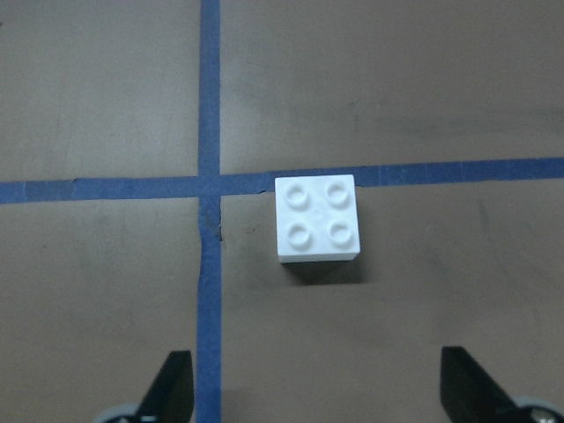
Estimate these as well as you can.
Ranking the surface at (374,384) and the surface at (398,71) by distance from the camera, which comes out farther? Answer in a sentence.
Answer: Of the surface at (374,384) and the surface at (398,71), the more distant from the viewpoint is the surface at (398,71).
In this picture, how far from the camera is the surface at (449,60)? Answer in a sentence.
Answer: The distance from the camera to the surface at (449,60) is 19.9 cm.
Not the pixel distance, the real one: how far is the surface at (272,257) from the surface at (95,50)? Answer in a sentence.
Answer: Between the surface at (272,257) and the surface at (95,50), the distance is 13.8 cm.
